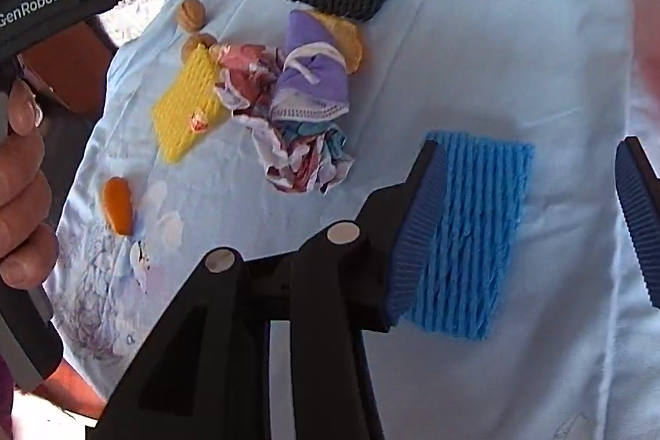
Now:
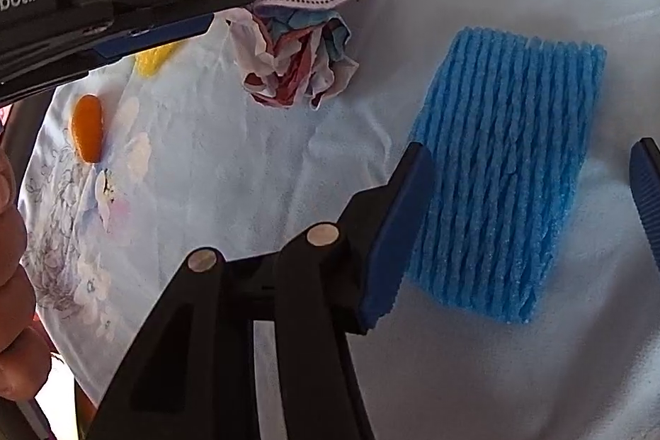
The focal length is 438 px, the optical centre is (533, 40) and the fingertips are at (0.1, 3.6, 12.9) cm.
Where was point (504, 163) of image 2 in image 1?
[461, 228]
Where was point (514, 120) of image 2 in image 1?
[467, 197]
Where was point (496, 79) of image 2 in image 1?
[454, 168]
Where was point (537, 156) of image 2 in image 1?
[485, 223]
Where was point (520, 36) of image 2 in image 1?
[471, 135]
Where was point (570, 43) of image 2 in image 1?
[507, 140]
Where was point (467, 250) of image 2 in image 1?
[437, 289]
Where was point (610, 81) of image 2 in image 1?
[538, 168]
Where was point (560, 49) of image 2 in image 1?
[500, 145]
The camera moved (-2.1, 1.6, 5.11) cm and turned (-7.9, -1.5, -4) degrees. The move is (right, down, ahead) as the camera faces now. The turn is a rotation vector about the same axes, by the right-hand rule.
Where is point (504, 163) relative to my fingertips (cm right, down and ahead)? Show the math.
Same point in image 1: (461, 228)
Lens distortion: too large to triangulate
Depth by eye ≈ 12.3 cm
Right of the camera ≈ -0.9 cm
Down from the camera ≈ 3.6 cm
From the fingertips = (right, down, depth) - fingertips = (-0.9, 3.6, 12.3) - (0.1, 3.6, 12.9) = (-1.0, 0.0, -0.6) cm
Between the fingers? yes
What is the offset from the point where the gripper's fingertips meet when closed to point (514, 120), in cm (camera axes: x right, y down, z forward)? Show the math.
Same point in image 1: (467, 197)
Lens distortion: too large to triangulate
Depth by eye ≈ 13.0 cm
Right of the camera = (x - centre x) × depth / focal length = (514 - 533) × 13.0 / 438 = -0.6 cm
Down from the camera = (y - centre y) × depth / focal length = (120 - 40) × 13.0 / 438 = 2.4 cm
From the fingertips = (right, down, depth) - fingertips = (-0.6, 2.4, 13.0) - (0.1, 3.6, 12.9) = (-0.7, -1.2, 0.1) cm
Between the fingers? maybe
